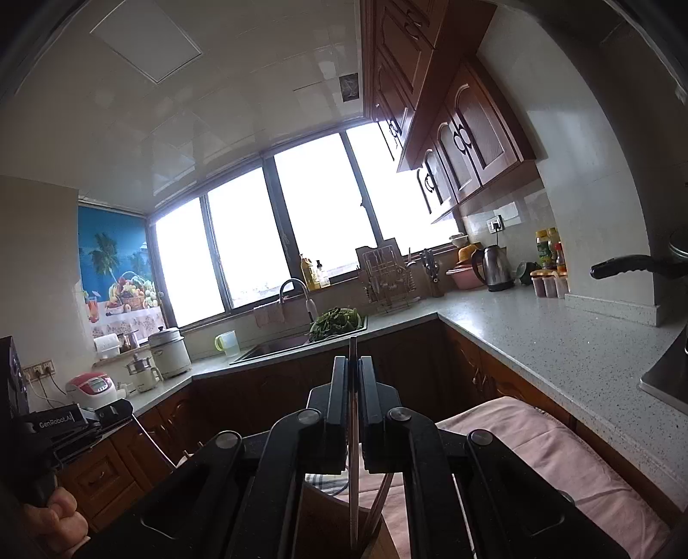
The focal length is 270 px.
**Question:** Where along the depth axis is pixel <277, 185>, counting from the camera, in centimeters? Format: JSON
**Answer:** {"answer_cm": 197.7}

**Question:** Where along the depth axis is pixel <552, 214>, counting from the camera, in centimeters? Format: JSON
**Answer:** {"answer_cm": 82.7}

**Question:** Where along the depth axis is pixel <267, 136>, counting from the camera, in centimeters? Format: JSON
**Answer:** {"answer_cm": 173.8}

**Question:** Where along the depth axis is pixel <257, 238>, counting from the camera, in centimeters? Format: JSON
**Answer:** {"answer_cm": 204.3}

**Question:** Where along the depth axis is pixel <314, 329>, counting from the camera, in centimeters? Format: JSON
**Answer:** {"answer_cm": 154.1}

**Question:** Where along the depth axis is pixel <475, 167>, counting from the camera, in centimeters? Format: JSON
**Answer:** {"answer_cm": 87.4}

